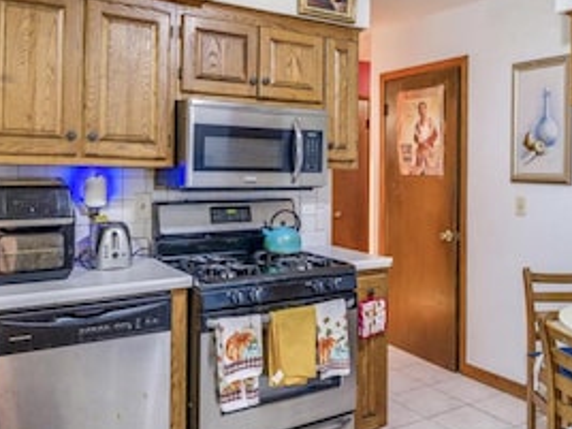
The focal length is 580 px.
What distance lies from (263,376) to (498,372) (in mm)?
1730

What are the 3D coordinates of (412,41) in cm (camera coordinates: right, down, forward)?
(92, -124, 398)

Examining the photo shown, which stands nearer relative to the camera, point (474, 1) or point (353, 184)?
point (474, 1)

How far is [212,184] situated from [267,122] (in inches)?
15.4

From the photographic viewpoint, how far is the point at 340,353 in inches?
100

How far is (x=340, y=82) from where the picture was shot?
9.78ft

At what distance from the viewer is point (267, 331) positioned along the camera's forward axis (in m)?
2.38

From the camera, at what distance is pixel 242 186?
2677mm

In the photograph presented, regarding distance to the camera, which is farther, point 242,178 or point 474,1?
point 474,1

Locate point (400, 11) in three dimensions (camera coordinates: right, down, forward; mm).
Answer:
(772, -1356, 3712)

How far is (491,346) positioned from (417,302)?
699 millimetres

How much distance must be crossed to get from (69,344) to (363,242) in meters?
2.85

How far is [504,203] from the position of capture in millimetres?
3352

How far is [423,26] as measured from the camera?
3.87 metres

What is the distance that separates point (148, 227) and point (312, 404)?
1110mm

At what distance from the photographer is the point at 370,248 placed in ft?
14.9

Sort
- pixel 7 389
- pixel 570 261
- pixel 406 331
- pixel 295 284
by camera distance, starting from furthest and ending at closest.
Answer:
1. pixel 406 331
2. pixel 570 261
3. pixel 295 284
4. pixel 7 389

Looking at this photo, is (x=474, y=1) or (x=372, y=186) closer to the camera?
(x=474, y=1)

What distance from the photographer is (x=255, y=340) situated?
2333 millimetres

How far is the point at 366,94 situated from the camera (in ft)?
15.9

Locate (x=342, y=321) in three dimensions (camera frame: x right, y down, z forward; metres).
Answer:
(0.26, 0.45, 2.55)

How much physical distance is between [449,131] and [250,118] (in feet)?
5.32

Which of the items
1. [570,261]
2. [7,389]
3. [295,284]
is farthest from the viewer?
[570,261]
